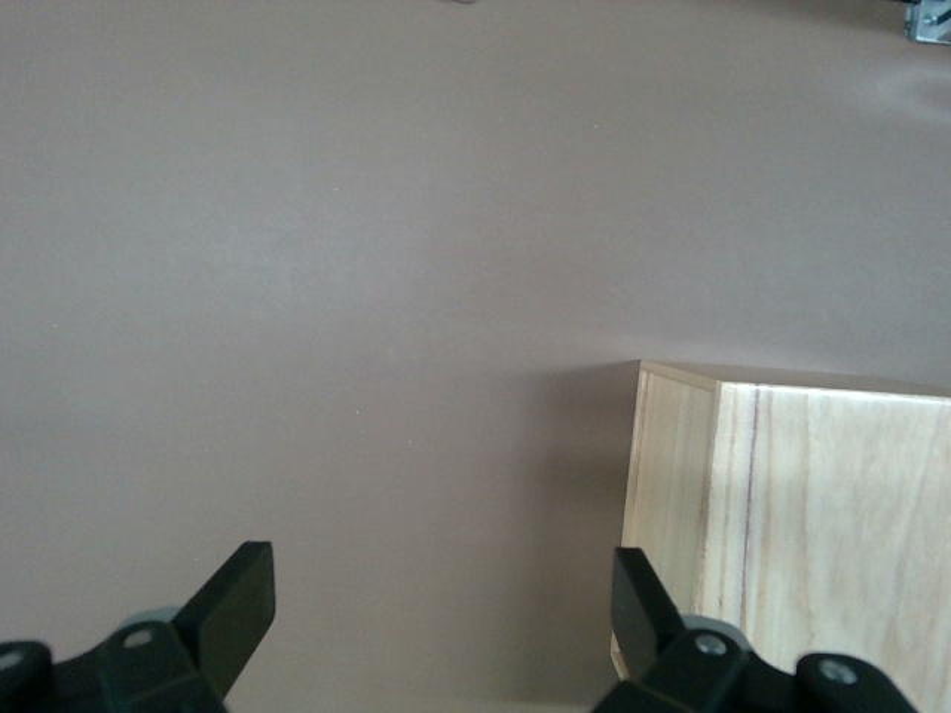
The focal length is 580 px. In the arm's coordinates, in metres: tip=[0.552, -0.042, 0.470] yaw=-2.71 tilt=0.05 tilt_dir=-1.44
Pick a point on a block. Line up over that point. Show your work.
Block: pixel (788, 508)
Spot straight below the gripper: (465, 402)
Error right in the image: about 0.248 m
Error up in the image: about -0.066 m
Image right, in the arm's axes = (cos(yaw), sin(yaw)) = (cos(-2.71), sin(-2.71)) = (-0.908, -0.418)
Image up, in the arm's axes = (-sin(yaw), cos(yaw)) = (0.418, -0.908)
Move = error right * image right + error up * image up = 0.248 * (-0.908, -0.418) + (-0.066) * (0.418, -0.908) = (-0.253, -0.044) m
New position = tip + move = (0.552, -0.042) + (-0.253, -0.044) = (0.299, -0.086) m
Distance to move = sqrt((-0.253)^2 + (-0.044)^2) = 0.257 m
Lined up before moving (within 0.02 m)? 0.257 >= 0.02, so no
